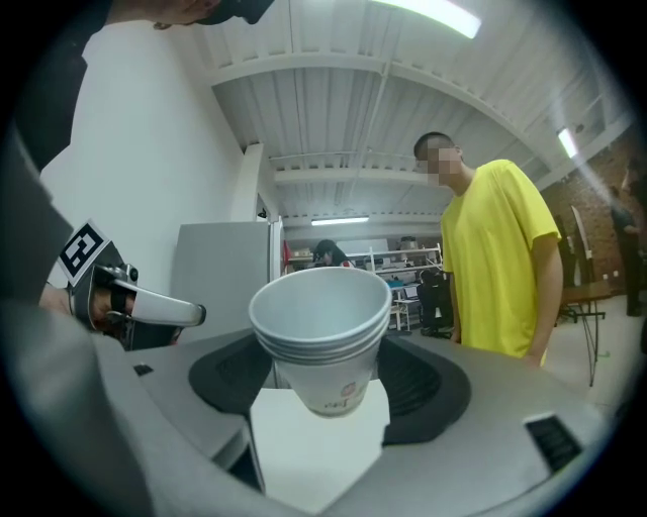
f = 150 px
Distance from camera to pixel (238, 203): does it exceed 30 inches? Yes.
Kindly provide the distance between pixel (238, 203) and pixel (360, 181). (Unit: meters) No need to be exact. 1.75 meters.
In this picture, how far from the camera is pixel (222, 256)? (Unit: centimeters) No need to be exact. 63 centimeters.
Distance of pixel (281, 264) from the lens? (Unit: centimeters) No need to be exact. 70 centimeters.
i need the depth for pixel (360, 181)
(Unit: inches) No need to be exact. 86 inches.
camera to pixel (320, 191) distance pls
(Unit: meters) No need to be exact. 2.71 meters.
